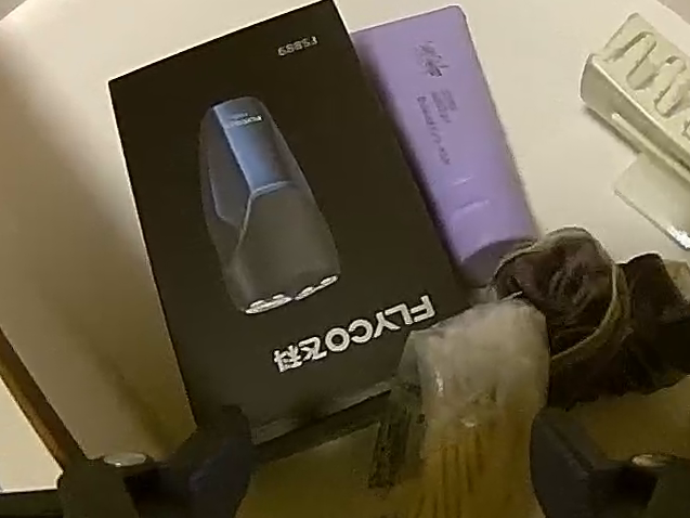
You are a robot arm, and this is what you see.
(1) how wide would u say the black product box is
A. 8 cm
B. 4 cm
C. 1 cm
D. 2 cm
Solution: A.
